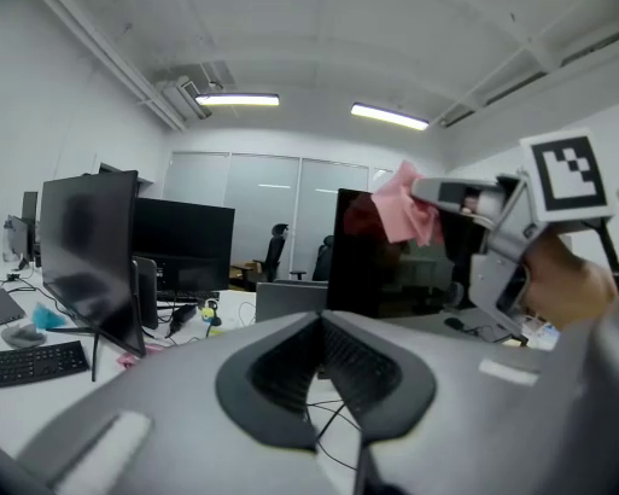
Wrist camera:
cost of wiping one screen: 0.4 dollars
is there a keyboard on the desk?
yes, there's a black keyboard on the left side of the desk.
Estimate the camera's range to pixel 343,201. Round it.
Estimated at 30 centimetres.
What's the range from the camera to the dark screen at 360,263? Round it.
Estimated at 31 centimetres.
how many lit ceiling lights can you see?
two lights
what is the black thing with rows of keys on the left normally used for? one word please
typing
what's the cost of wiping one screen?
it costs 0.4 dollars to wipe one screen.
